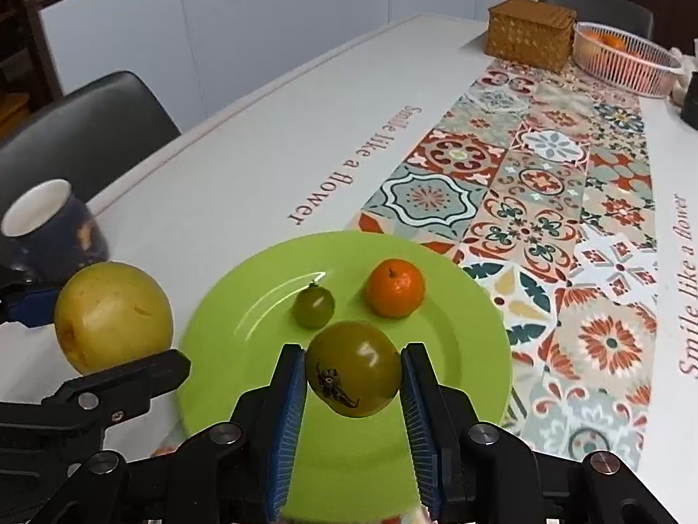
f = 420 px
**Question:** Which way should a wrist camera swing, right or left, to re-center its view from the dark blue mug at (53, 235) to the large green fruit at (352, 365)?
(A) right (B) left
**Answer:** A

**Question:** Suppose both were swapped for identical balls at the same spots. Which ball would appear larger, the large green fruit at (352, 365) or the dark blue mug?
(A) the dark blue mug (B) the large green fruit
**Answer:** B

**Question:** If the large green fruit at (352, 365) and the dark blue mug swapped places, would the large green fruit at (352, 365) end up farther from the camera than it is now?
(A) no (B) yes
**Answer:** B

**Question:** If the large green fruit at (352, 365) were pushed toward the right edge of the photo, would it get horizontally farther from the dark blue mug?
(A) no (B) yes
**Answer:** B

